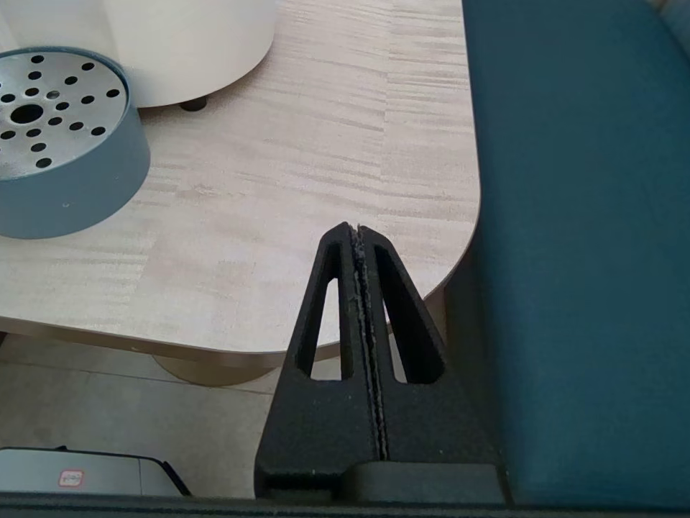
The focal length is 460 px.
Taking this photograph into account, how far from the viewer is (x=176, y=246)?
0.269 m

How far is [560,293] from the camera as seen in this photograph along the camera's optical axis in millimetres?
645

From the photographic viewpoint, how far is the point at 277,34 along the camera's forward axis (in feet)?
1.332

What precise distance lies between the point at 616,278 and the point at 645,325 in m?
0.072

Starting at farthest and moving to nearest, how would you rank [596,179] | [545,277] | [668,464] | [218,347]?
[596,179], [545,277], [668,464], [218,347]

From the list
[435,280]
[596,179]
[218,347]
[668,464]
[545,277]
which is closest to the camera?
[218,347]

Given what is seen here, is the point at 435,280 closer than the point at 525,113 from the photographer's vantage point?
Yes

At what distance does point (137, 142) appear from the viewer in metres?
0.281

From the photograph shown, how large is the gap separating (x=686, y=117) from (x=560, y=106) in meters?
0.234

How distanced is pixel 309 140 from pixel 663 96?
2.952 ft

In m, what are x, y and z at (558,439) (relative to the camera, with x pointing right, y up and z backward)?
(0.240, -0.204, -0.539)

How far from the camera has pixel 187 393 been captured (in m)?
0.983

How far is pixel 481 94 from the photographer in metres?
0.884

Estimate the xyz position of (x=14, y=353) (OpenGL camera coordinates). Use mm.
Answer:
(-753, -215, -993)

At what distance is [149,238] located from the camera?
0.270 metres

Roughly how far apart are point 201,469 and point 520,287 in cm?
69.5

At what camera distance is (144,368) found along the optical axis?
3.294ft

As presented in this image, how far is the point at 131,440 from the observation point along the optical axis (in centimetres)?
91.7

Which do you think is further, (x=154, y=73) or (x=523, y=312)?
(x=523, y=312)

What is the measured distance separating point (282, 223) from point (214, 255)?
4.6 cm

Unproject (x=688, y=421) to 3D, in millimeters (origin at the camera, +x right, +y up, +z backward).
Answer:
(398, -189, -565)

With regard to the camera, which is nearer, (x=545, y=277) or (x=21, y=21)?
(x=21, y=21)

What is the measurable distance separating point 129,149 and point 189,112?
81 mm
